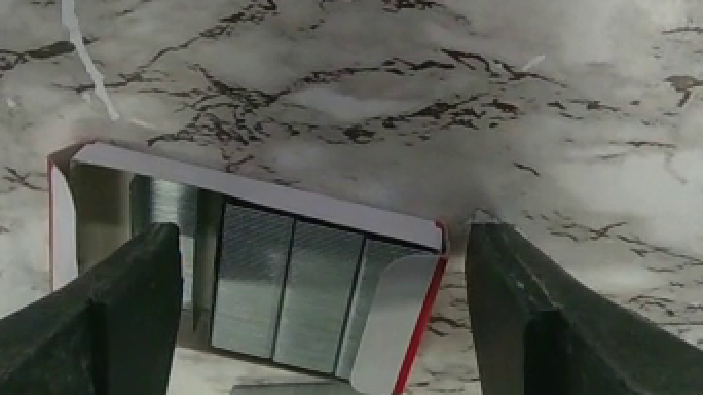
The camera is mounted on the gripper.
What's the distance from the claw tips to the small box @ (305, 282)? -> 0.9 cm.
